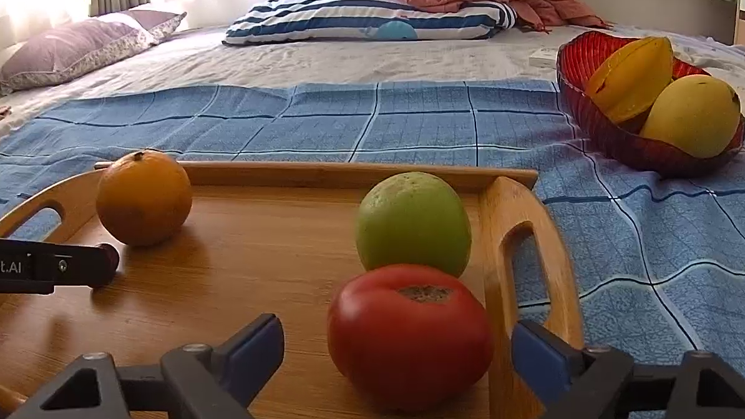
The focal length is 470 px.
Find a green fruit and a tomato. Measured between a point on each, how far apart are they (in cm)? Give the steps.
Green fruit: pixel (414, 225), depth ≈ 21.2 cm
Tomato: pixel (409, 337), depth ≈ 15.9 cm
Difference across the image ≈ 3.8 cm
Depth difference = 21.2 - 15.9 = 5.3 cm
Total distance = √(difference across the image² + depth difference²) = √(3.8² + 5.3²) = 6.5 cm
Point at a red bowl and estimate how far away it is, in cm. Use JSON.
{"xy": [611, 125], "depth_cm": 37.2}
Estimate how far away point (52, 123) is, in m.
0.517
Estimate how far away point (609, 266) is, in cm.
24.6
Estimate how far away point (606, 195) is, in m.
0.328
